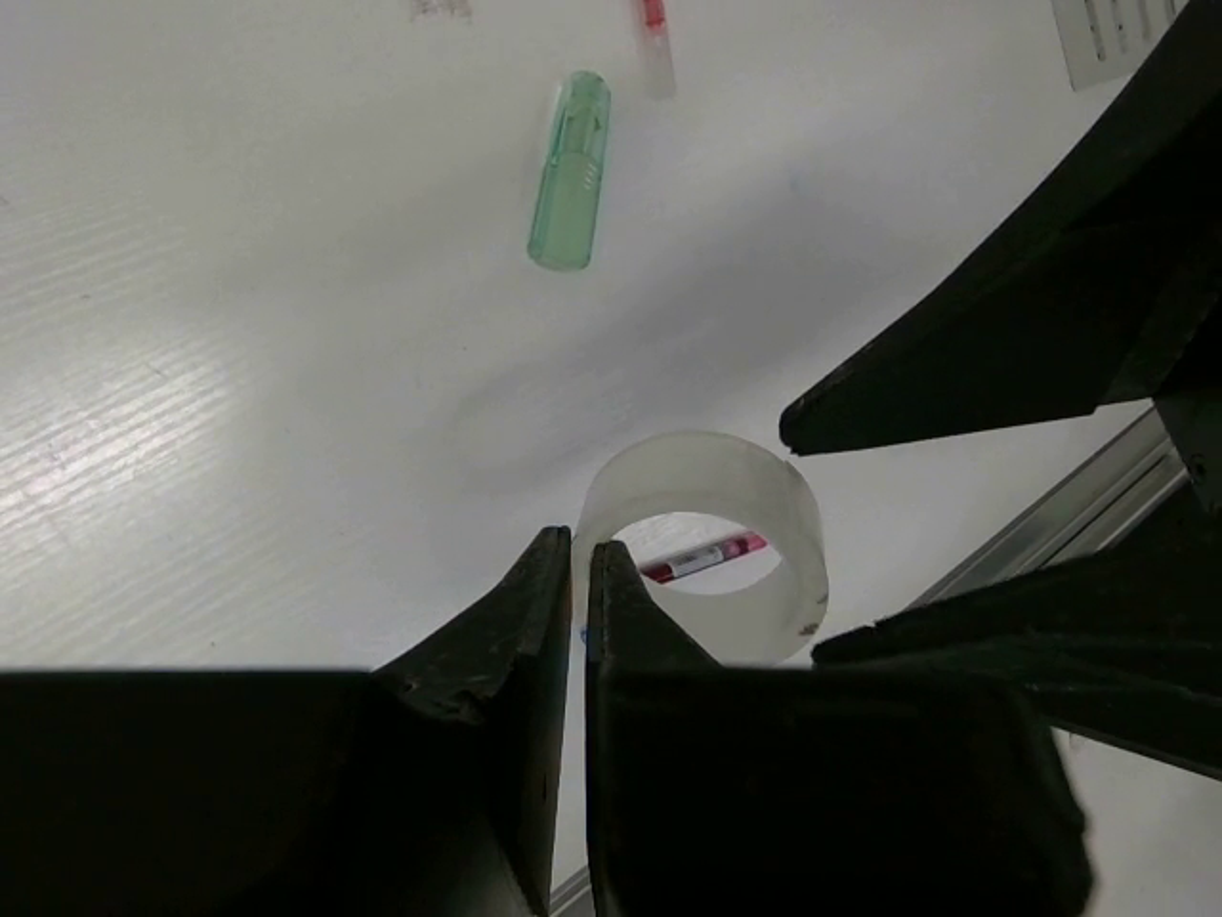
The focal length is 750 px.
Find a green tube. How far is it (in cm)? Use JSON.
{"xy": [566, 211], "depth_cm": 32.3}
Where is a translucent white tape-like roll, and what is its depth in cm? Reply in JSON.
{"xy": [676, 472], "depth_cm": 13.9}
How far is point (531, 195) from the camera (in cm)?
32.5
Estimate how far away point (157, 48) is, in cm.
26.2
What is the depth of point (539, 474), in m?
0.343
